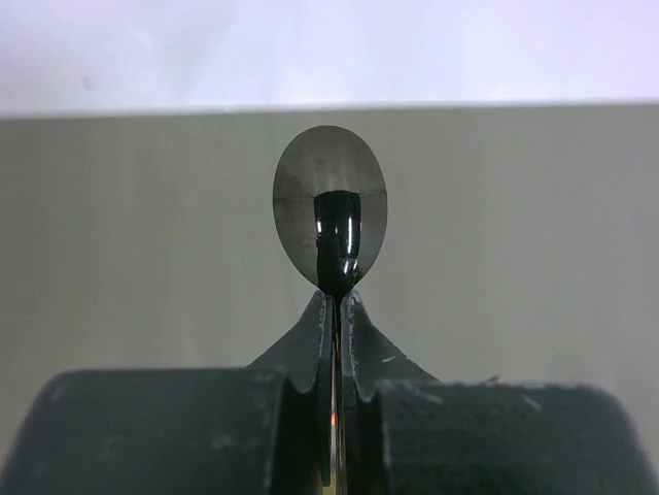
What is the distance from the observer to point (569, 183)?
379mm

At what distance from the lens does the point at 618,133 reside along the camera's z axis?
0.40 m

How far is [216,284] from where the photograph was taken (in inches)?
11.77

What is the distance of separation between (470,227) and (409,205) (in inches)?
2.28

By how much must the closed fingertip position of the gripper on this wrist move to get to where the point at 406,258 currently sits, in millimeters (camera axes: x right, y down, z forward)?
(58, -11, 183)

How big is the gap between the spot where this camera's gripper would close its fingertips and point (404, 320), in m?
0.19

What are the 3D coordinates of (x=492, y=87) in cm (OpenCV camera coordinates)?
(13.7, -14.0, 34.7)

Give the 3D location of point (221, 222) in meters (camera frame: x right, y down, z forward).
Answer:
(-0.086, -0.020, 0.307)

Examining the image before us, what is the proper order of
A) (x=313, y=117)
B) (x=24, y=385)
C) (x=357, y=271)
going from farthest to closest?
(x=313, y=117), (x=24, y=385), (x=357, y=271)

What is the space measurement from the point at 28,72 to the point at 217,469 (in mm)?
316

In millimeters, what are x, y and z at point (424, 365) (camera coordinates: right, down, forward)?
(72, 93, 320)

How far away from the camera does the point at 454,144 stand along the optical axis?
360 millimetres

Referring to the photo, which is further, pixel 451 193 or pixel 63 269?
pixel 451 193

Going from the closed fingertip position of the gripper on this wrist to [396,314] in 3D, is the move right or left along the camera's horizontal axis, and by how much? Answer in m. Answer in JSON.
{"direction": "right", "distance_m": 0.049}

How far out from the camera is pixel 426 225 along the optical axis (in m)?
0.34

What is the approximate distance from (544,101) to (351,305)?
0.36 metres

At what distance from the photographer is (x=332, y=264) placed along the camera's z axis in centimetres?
12.8

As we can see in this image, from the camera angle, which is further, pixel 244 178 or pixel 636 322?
pixel 636 322

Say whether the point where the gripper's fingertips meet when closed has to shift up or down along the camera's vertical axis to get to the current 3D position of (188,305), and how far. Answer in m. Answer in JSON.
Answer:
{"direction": "down", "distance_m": 0.023}

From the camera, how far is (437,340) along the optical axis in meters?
0.33

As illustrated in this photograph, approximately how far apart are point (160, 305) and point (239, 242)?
0.237 ft

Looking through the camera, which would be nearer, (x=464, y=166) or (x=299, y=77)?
(x=299, y=77)

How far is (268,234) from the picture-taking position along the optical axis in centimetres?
31.3

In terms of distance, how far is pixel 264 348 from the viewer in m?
0.30

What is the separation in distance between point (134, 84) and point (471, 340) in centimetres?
32.0

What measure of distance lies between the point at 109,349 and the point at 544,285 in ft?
1.16

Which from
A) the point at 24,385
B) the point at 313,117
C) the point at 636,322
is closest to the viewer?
the point at 24,385
